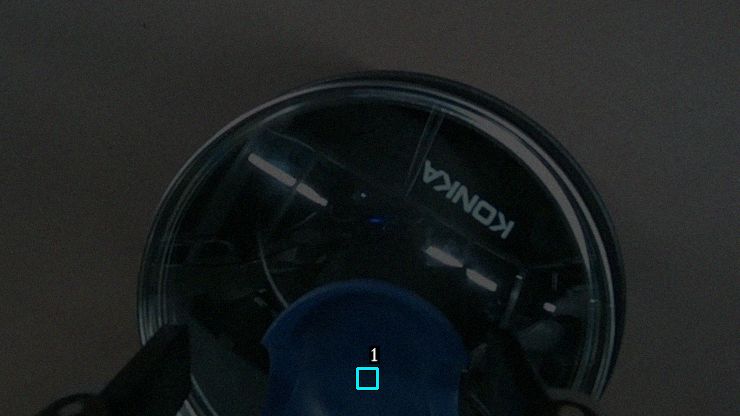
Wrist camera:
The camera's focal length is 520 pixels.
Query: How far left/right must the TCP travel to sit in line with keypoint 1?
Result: right by 0.9 cm
